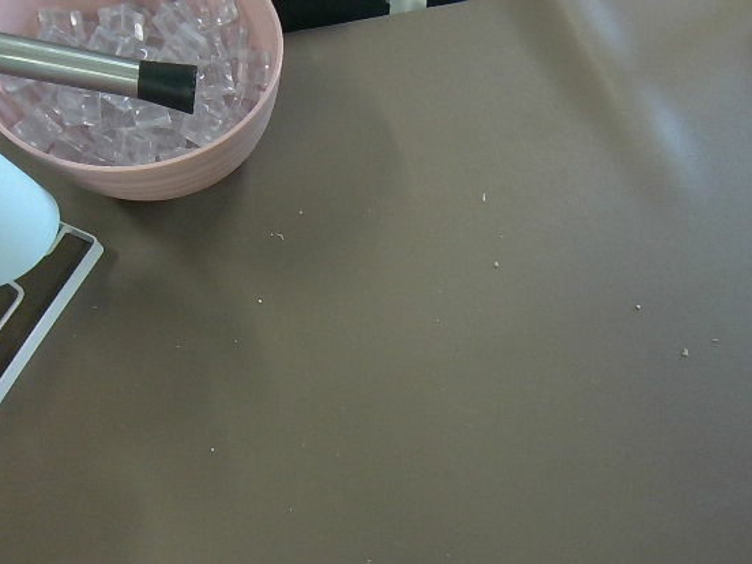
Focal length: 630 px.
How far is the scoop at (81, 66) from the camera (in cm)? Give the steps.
True size ≈ 2.3 cm
Edges: (78, 86), (84, 50)
Size in pixels = sqrt((84 - 78)^2 + (86 - 50)^2) = 36 px
Depth = focal length * true size / size in pixels = 630 * 2.3 / 36 = 40.2 cm
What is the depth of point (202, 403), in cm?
43.6
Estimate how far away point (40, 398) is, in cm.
42.8
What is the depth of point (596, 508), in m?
0.43
